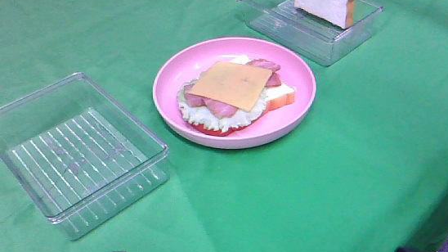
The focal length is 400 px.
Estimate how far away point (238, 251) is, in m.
0.40
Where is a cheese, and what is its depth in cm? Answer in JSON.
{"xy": [235, 83], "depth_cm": 51.8}
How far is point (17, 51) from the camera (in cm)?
63.1
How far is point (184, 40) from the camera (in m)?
0.65
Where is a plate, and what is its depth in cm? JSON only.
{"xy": [184, 67], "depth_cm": 56.9}
